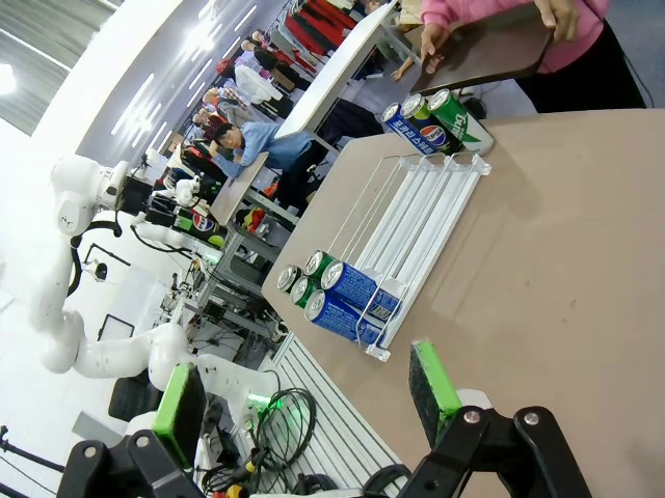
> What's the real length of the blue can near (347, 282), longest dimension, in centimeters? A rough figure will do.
13 centimeters
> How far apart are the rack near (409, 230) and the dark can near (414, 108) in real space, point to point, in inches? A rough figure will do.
9 inches
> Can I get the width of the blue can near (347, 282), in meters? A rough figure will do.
0.05 meters
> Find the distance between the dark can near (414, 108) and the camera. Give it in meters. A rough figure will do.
0.65 meters
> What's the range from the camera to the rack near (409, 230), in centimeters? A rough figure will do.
71 centimeters
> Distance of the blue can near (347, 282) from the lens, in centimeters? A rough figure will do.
56 centimeters
